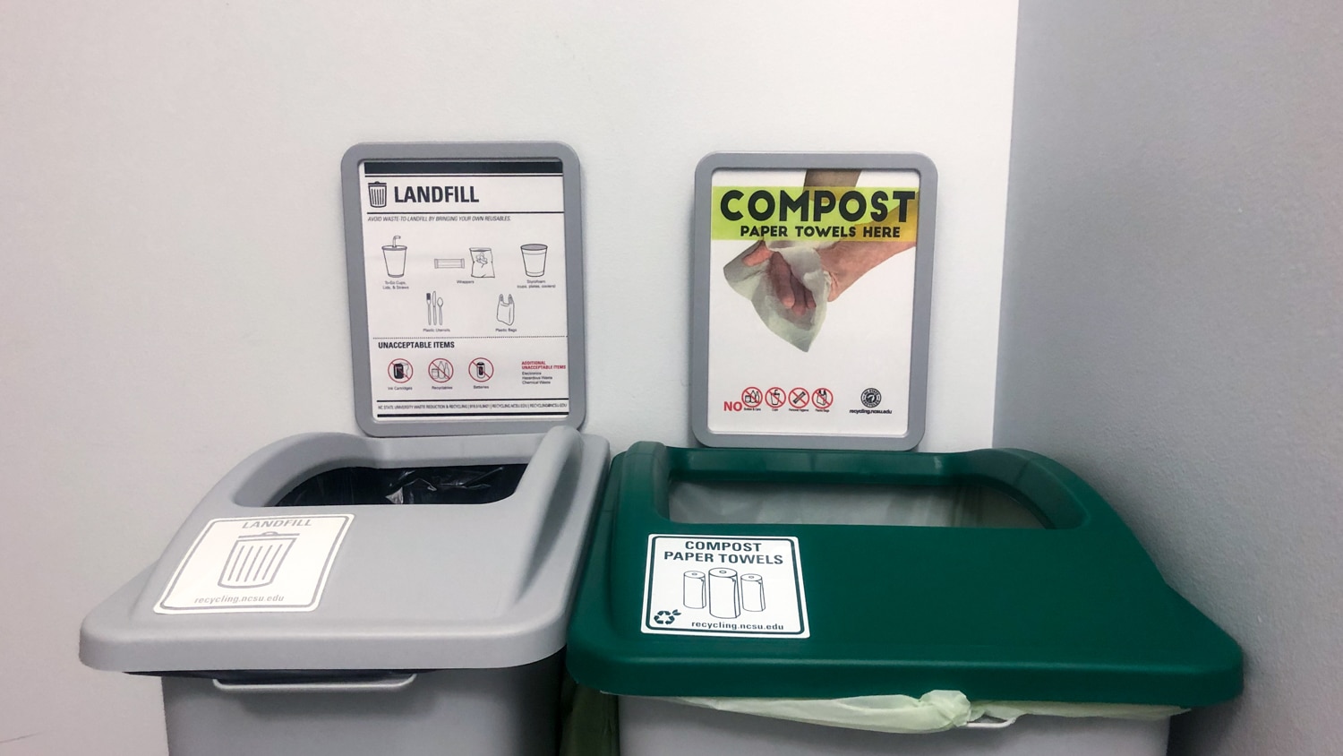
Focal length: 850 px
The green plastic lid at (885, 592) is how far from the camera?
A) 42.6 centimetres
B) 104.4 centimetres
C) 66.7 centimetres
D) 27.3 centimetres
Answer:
C
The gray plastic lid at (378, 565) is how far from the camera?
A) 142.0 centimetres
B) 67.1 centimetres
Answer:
B
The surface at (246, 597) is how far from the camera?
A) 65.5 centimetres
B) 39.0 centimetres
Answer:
A
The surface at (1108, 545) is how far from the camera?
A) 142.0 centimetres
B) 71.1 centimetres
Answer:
B
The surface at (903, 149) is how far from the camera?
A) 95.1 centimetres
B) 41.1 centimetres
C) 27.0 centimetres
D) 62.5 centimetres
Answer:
A
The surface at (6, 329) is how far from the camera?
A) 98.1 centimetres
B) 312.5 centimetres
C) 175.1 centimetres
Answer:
A
